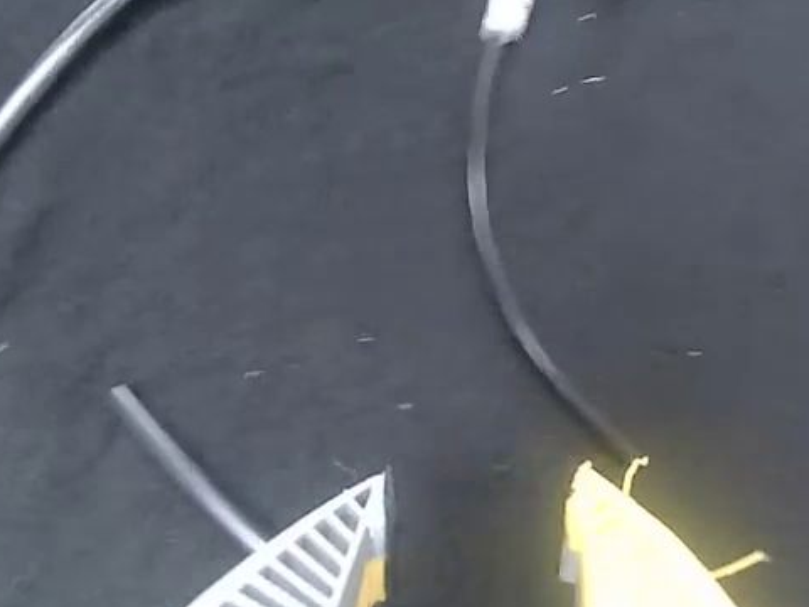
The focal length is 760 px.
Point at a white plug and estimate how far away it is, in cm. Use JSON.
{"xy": [506, 24], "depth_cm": 22.6}
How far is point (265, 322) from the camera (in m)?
0.185
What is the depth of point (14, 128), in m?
0.181
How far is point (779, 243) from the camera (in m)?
0.232
